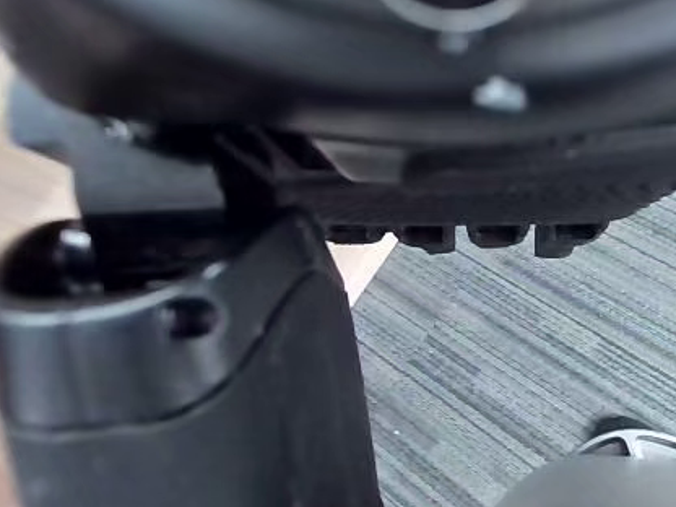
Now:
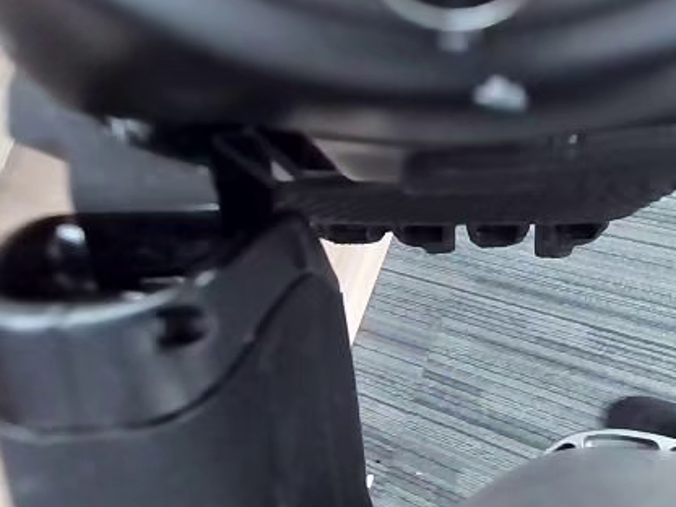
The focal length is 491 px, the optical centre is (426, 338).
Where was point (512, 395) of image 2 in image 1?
[507, 383]
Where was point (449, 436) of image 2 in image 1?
[434, 405]
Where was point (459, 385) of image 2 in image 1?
[457, 359]
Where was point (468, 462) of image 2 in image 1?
[447, 435]
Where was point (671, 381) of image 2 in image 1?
[666, 412]
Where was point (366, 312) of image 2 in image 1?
[385, 263]
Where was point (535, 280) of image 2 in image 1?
[562, 277]
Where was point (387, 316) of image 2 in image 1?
[405, 272]
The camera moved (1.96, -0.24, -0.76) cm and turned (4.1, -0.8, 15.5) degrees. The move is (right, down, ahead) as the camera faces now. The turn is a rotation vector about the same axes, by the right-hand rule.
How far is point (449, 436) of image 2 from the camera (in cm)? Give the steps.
Match in image 1: (434, 405)
Lens distortion: small
With the camera's turn undone = (434, 405) rotated by (-4.1, 0.8, -15.5) degrees = (464, 435)
Shift in x = 464 - 449 = 15 px
Pixels from centre = 464 - 426 = 38 px
Depth = (focal length * move right - pixels from centre * move ahead) / shift = (491 * 1.96 - 38 * (-0.76)) / 15 = (962.36 - (-28.88)) / 15 = 991.24 / 15 = 66.1 cm
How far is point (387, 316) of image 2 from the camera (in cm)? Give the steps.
Match in image 1: (405, 272)
Lens distortion: small
With the camera's turn undone = (405, 272) rotated by (-4.1, 0.8, -15.5) degrees = (400, 314)
Shift in x = 400 - 387 = 13 px
Pixels from centre = 400 - 426 = -26 px
Depth = (focal length * move right - pixels from centre * move ahead) / shift = (491 * 1.96 - (-26) * (-0.76)) / 13 = (962.36 - 19.76) / 13 = 942.6 / 13 = 72.5 cm
